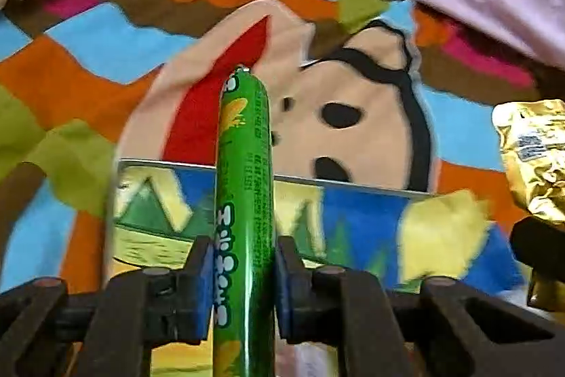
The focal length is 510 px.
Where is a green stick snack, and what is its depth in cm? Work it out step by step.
Position in the image: (245, 178)
Endpoints: (216, 226), (273, 225)
Apparent span = sqrt((273 - 216)**2 + (226 - 225)**2) = 57 px
Actual span ~ 1.6 cm
Depth = focal length * actual span / apparent span = 510 * 1.6 / 57 = 14.3 cm
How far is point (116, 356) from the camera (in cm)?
7.0
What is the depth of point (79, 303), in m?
0.09
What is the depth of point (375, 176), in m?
0.47
